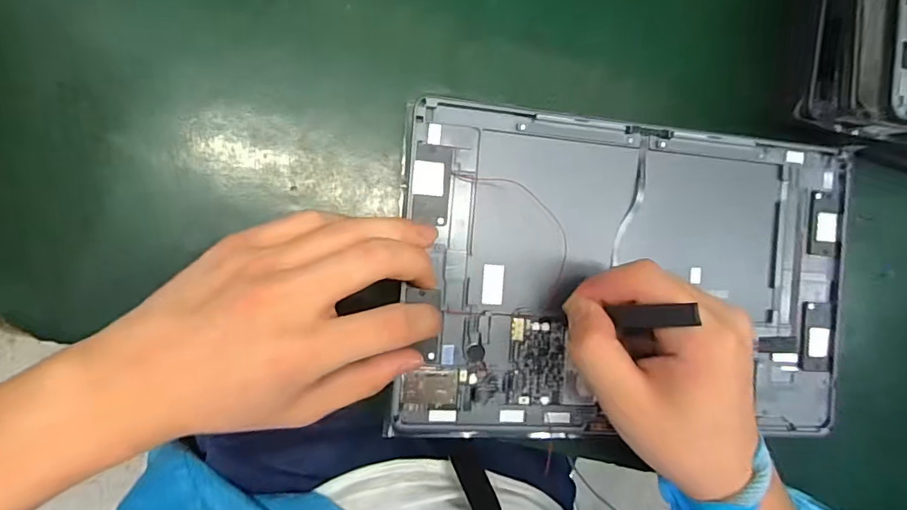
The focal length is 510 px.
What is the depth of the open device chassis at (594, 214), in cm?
27.6
